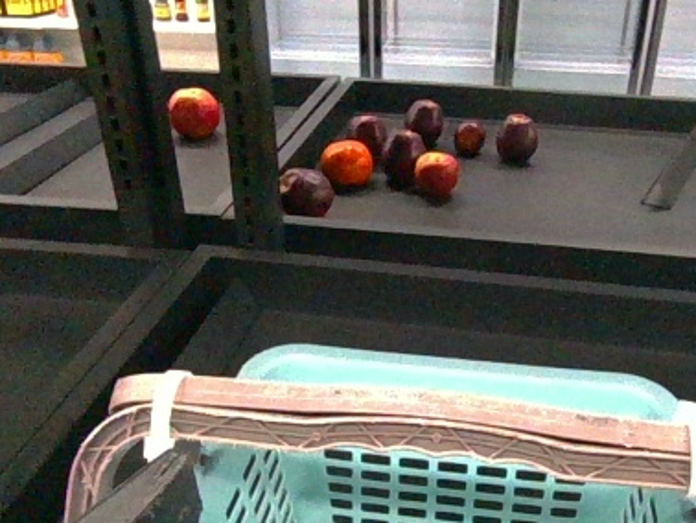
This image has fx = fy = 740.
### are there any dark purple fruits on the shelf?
Yes, there are several dark purple fruits on the shelf.

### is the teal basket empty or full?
looks empty

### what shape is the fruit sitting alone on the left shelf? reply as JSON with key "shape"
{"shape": "round"}

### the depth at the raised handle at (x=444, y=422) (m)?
about 0.265 metres

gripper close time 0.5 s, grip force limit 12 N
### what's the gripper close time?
0.5 s

